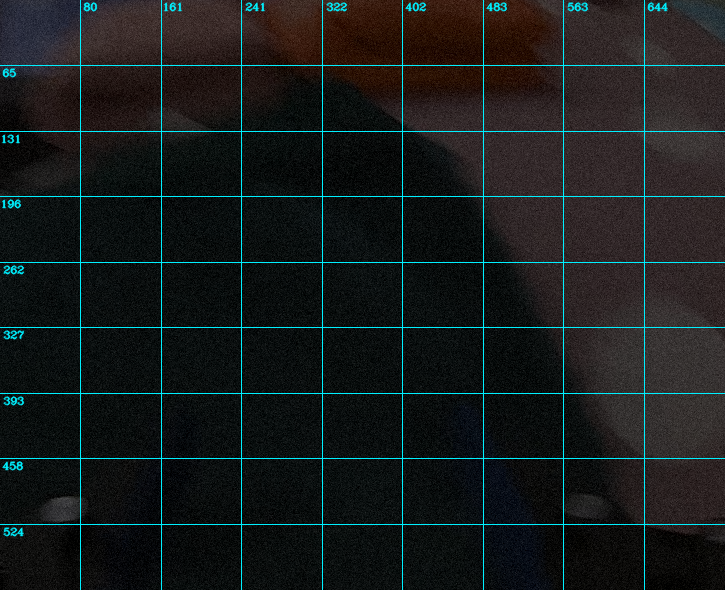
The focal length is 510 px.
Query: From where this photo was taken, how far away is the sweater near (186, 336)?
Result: 16.8 centimeters.
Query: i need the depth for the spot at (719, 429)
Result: 16.7 centimeters.
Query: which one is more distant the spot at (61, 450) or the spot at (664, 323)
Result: The spot at (664, 323).
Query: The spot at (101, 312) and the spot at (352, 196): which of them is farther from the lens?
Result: The spot at (352, 196).
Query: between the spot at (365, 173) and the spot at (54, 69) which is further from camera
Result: The spot at (54, 69).
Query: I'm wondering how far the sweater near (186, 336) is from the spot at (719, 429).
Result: 21.5 centimeters.
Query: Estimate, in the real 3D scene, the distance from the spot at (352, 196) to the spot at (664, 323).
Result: 15.4 centimeters.
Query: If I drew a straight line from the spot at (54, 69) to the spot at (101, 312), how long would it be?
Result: 29.6 centimeters.
